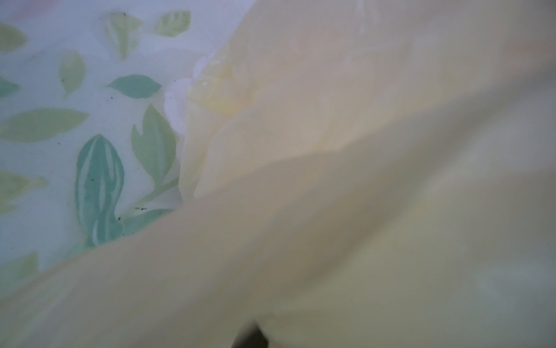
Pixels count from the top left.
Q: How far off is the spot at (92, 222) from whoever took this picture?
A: Depth: 11.8 cm.
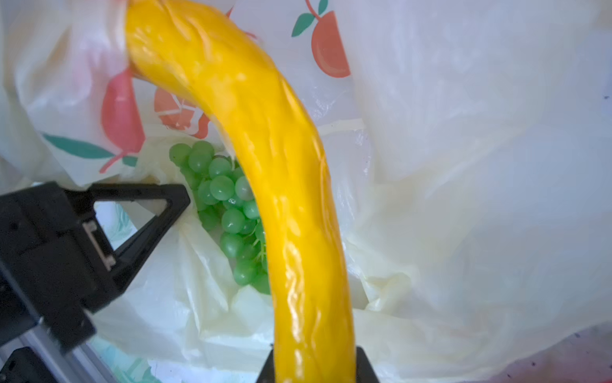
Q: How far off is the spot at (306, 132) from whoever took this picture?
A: Depth: 7.0 cm.
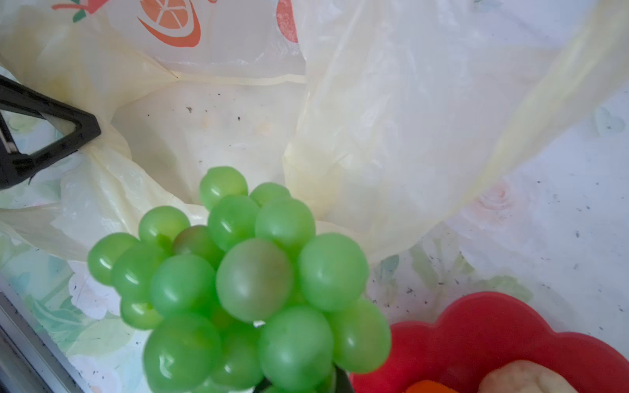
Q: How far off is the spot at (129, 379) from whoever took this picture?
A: Depth: 20.9 cm.
